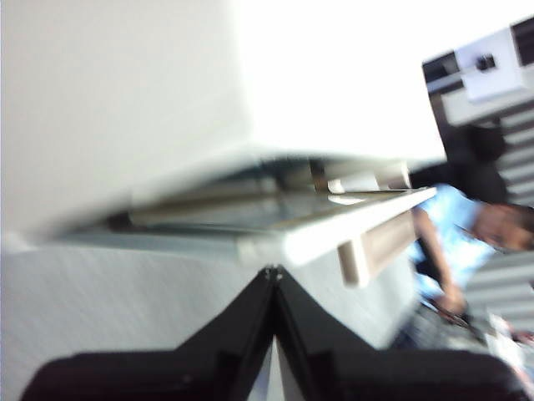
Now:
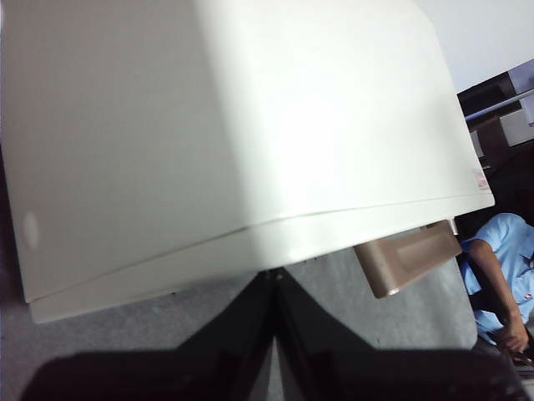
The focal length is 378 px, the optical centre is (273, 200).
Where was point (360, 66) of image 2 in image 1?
out of view
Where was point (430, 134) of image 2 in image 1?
[400, 62]
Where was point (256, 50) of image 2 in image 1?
out of view
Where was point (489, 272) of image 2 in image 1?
[428, 238]
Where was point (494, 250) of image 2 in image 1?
[433, 217]
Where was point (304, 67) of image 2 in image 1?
out of view
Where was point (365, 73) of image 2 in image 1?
out of view
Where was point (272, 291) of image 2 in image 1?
on the gripper
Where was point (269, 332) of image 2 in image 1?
on the gripper
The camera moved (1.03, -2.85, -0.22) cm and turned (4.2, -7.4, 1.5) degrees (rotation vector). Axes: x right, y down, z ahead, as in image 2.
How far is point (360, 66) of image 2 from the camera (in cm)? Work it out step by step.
Match in image 1: out of view, so can't triangulate
Depth by eye ~ 16.2 cm
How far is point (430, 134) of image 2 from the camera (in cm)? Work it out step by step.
Match in image 1: (400, 62)
Lens distortion: small
With the camera's turn undone = (400, 62) rotated by (-4.2, 7.4, -1.5) degrees = (450, 82)
Shift in y = 82 - 134 = -52 px
Pixels from centre = 82 - 200 = -118 px
Depth = (focal length * move down - pixels from centre * move ahead) / shift = (378 * (-2.85) - (-118) * (-0.22)) / (-52) = (-1077.3 - 25.96) / (-52) = -1103.26 / (-52) = 21.2 cm
